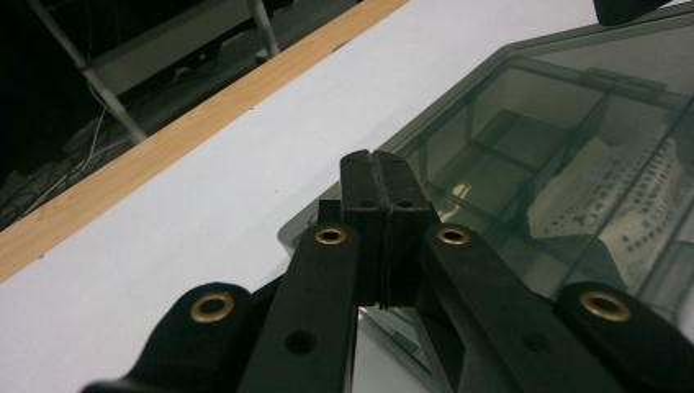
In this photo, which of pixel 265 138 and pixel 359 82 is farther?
pixel 359 82

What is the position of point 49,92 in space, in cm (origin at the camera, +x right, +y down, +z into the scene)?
(-128.3, -45.0, 152.0)

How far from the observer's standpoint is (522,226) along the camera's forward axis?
0.196 m

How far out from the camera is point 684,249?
14.8cm

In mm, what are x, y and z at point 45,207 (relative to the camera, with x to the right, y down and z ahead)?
(-281, 10, 327)

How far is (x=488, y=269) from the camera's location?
0.221ft

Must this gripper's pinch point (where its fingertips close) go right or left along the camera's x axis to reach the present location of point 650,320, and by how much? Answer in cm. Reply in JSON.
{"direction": "right", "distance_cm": 4.5}

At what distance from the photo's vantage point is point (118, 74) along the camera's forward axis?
4.422ft

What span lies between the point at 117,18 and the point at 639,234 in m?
1.799

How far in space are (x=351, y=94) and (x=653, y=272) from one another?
0.244 metres

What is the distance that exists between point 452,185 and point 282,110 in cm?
17.3

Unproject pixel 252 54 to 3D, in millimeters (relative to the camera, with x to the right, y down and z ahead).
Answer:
(-504, -759, 1894)

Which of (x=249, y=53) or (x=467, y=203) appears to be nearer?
(x=467, y=203)

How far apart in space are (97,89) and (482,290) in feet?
5.160

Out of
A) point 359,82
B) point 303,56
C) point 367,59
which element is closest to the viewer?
point 359,82

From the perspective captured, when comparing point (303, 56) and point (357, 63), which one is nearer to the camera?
point (357, 63)

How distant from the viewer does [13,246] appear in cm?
29.9

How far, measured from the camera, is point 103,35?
1.409 m

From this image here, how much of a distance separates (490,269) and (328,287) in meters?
0.031

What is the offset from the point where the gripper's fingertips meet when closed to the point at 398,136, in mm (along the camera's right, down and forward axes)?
(25, -30, 95)

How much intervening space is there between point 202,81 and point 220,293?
197.2cm

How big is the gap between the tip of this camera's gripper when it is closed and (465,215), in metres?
0.122

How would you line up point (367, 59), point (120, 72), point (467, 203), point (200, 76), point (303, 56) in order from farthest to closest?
point (200, 76) → point (120, 72) → point (303, 56) → point (367, 59) → point (467, 203)

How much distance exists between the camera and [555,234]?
18.9 centimetres

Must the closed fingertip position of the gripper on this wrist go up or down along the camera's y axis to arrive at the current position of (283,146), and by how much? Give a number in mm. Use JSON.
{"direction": "up", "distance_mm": 36}

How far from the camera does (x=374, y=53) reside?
35.9 cm

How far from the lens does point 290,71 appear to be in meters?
0.407
